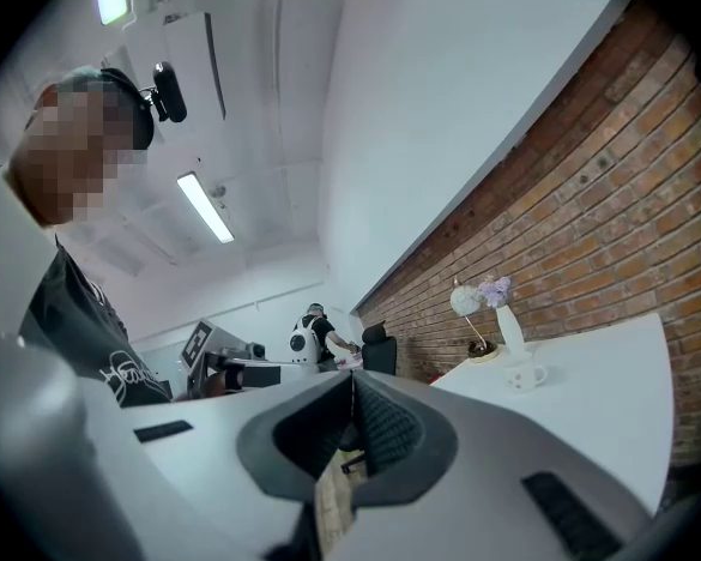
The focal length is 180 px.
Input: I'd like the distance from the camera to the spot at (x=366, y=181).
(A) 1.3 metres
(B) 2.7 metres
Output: (A) 1.3 metres
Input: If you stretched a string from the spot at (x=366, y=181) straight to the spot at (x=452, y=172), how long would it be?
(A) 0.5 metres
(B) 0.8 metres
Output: (B) 0.8 metres
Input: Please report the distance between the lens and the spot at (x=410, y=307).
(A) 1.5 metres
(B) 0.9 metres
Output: (A) 1.5 metres
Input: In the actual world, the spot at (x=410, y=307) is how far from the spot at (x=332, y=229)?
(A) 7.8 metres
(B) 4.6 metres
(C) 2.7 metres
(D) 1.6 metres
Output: (D) 1.6 metres
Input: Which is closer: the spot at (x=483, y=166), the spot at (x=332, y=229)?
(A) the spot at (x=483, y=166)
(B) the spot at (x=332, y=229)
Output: (A) the spot at (x=483, y=166)
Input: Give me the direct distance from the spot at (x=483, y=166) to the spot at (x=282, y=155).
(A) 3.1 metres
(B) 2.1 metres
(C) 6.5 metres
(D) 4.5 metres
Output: (B) 2.1 metres
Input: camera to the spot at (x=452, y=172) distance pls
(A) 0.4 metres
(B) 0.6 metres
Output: (B) 0.6 metres
